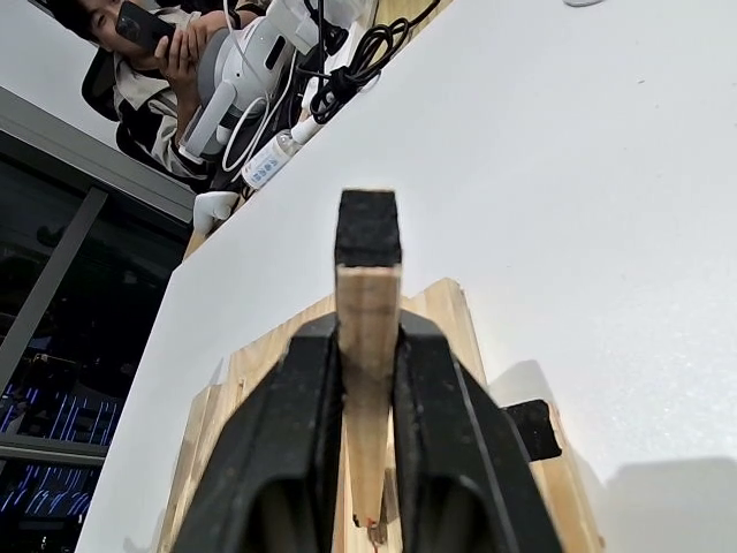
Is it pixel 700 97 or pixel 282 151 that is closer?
pixel 700 97

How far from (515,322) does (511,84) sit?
16.3 centimetres

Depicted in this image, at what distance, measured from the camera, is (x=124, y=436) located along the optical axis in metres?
0.517

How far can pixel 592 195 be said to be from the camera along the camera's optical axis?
0.523 feet

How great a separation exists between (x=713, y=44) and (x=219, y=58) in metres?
0.593

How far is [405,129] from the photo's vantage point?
295 millimetres

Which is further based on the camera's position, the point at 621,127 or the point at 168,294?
the point at 168,294

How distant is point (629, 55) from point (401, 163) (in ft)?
0.494

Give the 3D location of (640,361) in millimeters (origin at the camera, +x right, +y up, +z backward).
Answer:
(96, -22, -123)

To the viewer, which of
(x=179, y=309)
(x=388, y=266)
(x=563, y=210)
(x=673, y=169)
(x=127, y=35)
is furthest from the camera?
(x=127, y=35)

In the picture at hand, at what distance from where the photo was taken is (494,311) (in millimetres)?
172

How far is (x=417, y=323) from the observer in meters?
0.087

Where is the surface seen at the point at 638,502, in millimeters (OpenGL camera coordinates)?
(85, -65, -110)

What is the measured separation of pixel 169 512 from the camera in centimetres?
28.4

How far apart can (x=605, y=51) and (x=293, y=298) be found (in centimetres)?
27.3

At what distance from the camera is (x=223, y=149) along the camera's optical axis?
69.7 cm

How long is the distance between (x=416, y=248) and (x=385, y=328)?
0.163 m

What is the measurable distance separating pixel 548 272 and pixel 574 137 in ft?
0.248

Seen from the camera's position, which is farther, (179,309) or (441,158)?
(179,309)

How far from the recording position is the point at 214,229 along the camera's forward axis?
2.133 feet

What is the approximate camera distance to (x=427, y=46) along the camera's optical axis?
0.325m

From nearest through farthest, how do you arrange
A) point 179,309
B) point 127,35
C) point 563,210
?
point 563,210 → point 179,309 → point 127,35

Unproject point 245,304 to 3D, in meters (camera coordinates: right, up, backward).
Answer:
(-0.137, -0.008, -0.392)
